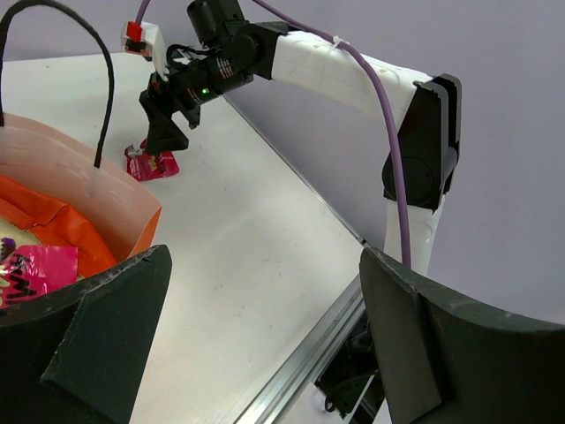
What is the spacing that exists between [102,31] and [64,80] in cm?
13.8

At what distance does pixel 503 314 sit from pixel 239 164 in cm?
68.2

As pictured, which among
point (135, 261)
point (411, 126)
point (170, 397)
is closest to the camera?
point (135, 261)

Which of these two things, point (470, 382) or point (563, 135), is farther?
point (563, 135)

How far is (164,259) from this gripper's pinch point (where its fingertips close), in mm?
41

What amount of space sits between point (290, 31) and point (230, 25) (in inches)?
3.68

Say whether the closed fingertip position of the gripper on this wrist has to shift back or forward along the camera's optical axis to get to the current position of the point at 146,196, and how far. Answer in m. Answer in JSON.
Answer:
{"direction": "forward", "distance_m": 0.123}

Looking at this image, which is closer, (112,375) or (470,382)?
(470,382)

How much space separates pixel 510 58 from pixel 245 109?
1.814 feet

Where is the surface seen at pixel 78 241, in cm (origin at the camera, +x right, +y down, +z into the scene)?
(-14.8, 2.0, 25.8)

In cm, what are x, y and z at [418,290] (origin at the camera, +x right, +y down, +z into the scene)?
(3.9, 2.0, 9.4)

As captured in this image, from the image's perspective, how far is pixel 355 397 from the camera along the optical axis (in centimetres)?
55.1

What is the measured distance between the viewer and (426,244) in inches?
16.18

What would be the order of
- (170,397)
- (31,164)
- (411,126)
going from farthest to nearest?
(170,397) → (411,126) → (31,164)

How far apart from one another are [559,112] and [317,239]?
17.55 inches

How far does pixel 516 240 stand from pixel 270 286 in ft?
1.492

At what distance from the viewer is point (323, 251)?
708mm

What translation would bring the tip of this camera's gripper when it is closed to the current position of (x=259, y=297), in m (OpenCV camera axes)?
(-0.021, 0.120, 0.430)

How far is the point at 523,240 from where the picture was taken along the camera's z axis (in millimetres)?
617

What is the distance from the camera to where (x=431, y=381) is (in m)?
0.080

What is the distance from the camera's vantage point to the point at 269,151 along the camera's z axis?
2.649 feet

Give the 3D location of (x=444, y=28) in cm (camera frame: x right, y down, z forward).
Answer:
(27.5, -30.4, 55.9)

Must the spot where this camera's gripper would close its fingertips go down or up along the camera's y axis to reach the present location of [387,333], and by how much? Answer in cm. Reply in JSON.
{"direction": "down", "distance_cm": 2.2}

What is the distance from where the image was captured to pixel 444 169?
35.9 centimetres

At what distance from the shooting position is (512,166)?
0.582m

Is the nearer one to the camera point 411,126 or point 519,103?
point 411,126

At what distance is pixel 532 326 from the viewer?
0.062 meters
